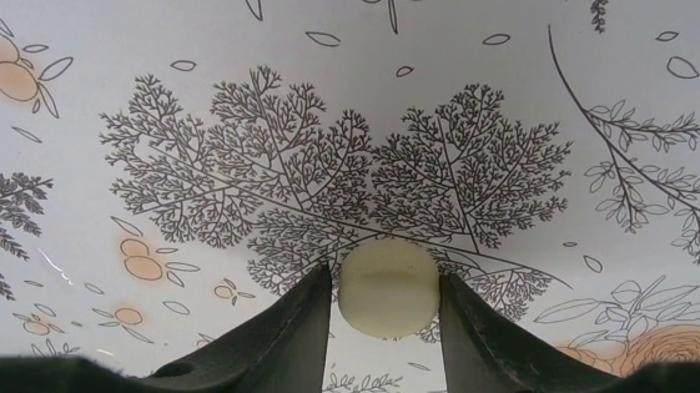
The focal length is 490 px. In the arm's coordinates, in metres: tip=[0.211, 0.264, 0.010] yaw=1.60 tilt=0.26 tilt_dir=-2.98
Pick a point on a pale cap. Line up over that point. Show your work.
Pale cap: pixel (387, 286)
Where the gripper would land: (383, 280)
Gap right in the picture ≈ 0.001 m
Gap up in the picture ≈ 0.007 m
Picture right, in the arm's axes = (cos(yaw), sin(yaw)) = (cos(1.60), sin(1.60)) = (-0.029, 1.000)
Picture up, in the arm's axes = (-sin(yaw), cos(yaw)) = (-1.000, -0.029)
Move = gap right · picture right + gap up · picture up = 0.001 · (-0.029, 1.000) + 0.007 · (-1.000, -0.029) = (-0.007, 0.001) m
Goal = tip + move = (0.211, 0.264) + (-0.007, 0.001) = (0.204, 0.265) m
Distance to move = √((-0.007)² + 0.001²) = 0.007 m
Lined up before moving (within 0.02 m)? 0.007 < 0.02, so yes
